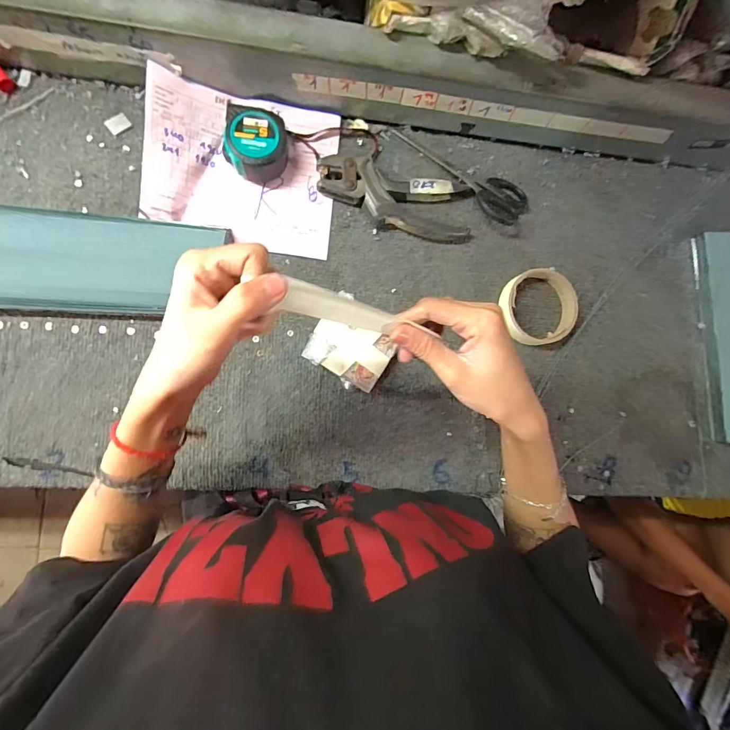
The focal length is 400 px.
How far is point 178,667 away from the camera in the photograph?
0.584ft

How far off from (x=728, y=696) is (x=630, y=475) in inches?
46.65

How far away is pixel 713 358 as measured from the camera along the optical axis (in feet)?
1.588

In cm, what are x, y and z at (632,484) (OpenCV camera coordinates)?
(31.9, 14.3, 47.4)

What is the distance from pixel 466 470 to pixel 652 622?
1.297 meters

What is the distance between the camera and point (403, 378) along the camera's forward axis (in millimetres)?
441

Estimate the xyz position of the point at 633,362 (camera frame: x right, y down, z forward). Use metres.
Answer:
(0.328, -0.004, 0.484)

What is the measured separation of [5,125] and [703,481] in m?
0.865

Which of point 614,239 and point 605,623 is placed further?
point 614,239

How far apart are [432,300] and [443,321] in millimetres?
18

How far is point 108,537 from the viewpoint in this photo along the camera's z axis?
0.303 meters

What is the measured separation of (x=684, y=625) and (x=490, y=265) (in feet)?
4.419

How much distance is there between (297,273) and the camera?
0.434m

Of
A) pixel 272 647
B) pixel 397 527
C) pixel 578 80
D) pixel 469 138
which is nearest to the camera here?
pixel 272 647

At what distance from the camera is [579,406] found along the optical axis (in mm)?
470

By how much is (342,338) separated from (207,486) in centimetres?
20.7

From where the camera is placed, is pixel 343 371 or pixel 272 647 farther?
pixel 343 371

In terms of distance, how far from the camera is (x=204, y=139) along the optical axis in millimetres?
415

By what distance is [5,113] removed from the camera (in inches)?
15.52

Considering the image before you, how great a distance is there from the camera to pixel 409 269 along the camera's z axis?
45.2cm

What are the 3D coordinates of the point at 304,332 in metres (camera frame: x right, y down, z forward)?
(-0.066, -0.035, 0.430)

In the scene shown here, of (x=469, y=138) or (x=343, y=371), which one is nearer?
(x=343, y=371)

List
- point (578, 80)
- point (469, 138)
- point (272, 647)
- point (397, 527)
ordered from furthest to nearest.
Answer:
point (469, 138) → point (578, 80) → point (397, 527) → point (272, 647)
